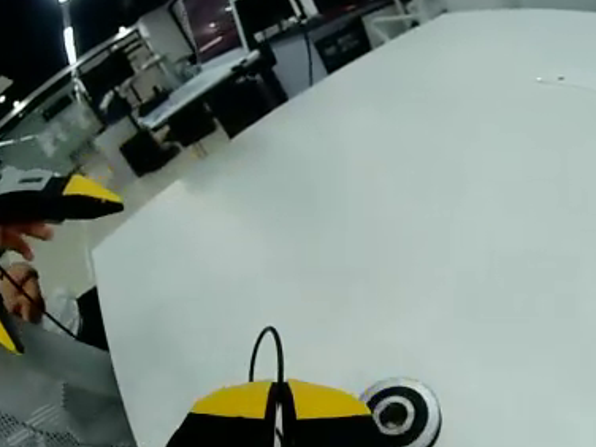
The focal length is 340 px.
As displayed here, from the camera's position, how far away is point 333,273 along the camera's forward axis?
0.797ft

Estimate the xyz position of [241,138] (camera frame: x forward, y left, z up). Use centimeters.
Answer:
(56.3, 9.7, 14.7)

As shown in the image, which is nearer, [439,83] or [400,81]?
[439,83]

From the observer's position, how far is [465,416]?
0.427 feet

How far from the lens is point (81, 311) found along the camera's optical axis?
0.737m

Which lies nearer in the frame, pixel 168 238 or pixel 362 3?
pixel 168 238

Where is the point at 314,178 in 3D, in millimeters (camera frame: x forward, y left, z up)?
(359, -18, 48)

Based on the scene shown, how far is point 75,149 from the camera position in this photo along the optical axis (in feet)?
13.515

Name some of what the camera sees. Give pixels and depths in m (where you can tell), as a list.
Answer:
- wheel (398, 411): 0.130 m
- pinched ring (263, 351)

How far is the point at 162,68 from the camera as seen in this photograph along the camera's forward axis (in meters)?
3.627

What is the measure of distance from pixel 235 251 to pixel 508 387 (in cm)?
25.4

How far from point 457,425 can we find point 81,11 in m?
4.991

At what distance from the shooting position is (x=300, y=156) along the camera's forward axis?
16.24 inches

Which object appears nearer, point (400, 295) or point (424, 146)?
point (400, 295)

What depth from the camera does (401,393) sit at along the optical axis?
0.136 meters

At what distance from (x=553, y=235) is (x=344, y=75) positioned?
21.59 inches

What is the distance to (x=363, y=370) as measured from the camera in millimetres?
175

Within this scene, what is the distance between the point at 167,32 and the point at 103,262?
5.334 metres
